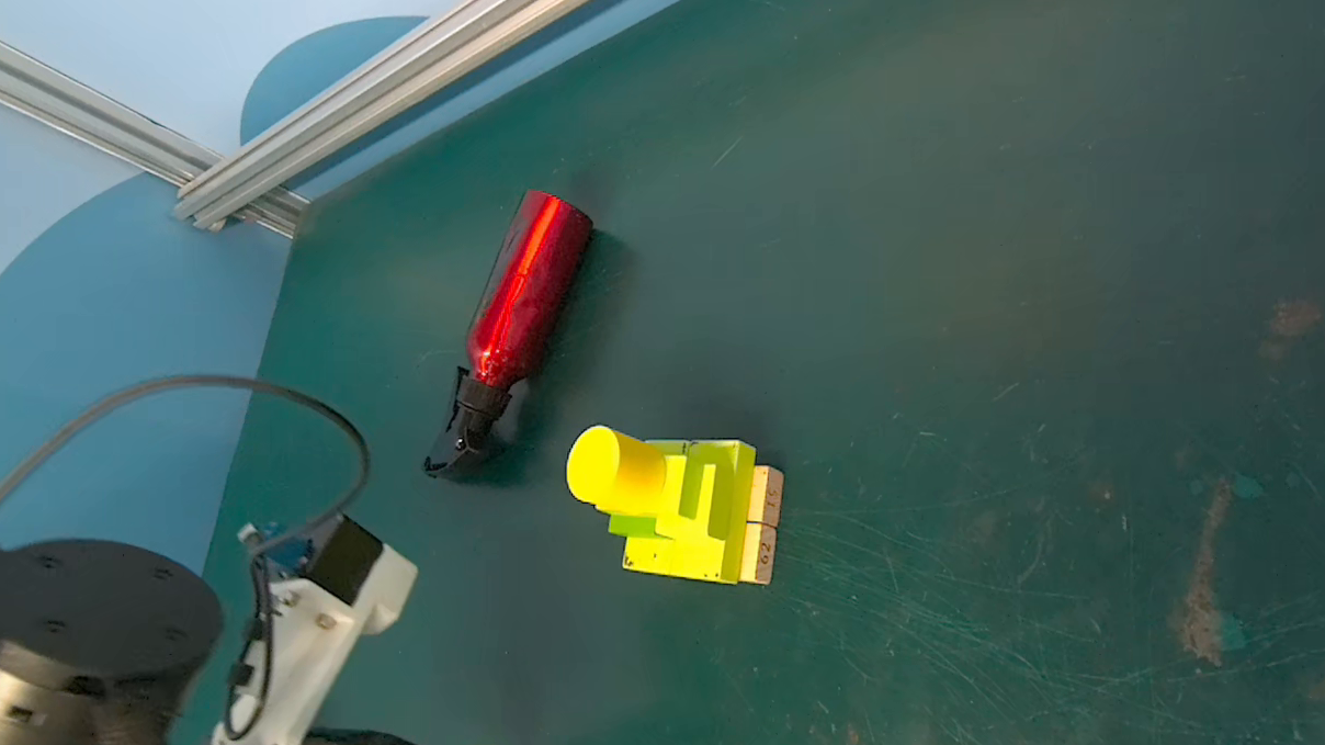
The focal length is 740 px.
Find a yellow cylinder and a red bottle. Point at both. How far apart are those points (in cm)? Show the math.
Yellow cylinder: at (616, 470), depth: about 30.6 cm
Red bottle: at (551, 233), depth: about 46.2 cm
Gap across the image: about 14.1 cm
Depth gap = 46.2 - 30.6 = 15.6 cm
Total distance = sqrt(gap across the image^2 + depth gap^2) = sqrt(14.1^2 + 15.6^2) = 21.0 cm
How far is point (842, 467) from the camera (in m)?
0.341
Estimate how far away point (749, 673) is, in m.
0.338
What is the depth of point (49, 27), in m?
0.604
